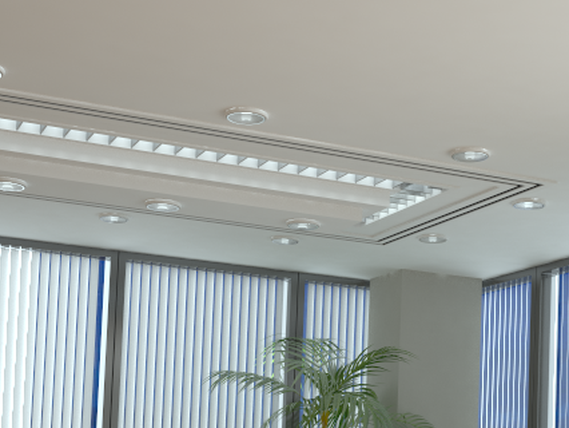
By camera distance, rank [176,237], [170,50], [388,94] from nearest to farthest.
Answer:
[170,50] → [388,94] → [176,237]

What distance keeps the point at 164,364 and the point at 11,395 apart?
4.32ft

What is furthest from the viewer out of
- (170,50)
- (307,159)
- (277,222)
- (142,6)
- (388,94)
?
(277,222)

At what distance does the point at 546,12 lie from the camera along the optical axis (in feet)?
15.8

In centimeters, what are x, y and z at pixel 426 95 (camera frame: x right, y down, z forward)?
(68, -55, 582)

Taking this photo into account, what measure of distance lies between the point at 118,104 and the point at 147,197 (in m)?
1.17

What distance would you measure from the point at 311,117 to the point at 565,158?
1.54 m

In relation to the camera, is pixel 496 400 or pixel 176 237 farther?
pixel 496 400

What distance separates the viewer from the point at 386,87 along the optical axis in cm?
574

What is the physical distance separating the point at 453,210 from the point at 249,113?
7.54 feet

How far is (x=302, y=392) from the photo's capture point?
10341mm

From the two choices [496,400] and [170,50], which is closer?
[170,50]

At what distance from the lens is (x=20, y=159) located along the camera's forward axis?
683cm

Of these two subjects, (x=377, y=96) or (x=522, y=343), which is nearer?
(x=377, y=96)

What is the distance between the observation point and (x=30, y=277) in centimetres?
955

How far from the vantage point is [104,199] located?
7.34m

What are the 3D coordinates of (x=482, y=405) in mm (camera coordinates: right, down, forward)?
(1776, 1700, 10401)

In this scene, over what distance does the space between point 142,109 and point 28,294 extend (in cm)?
382

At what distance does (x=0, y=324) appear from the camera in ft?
30.8

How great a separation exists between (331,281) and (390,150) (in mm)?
3894

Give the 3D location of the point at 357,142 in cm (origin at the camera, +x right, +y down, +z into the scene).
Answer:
(40, -38, 660)

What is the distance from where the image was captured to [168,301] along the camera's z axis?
9964 mm

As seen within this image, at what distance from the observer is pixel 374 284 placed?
413 inches
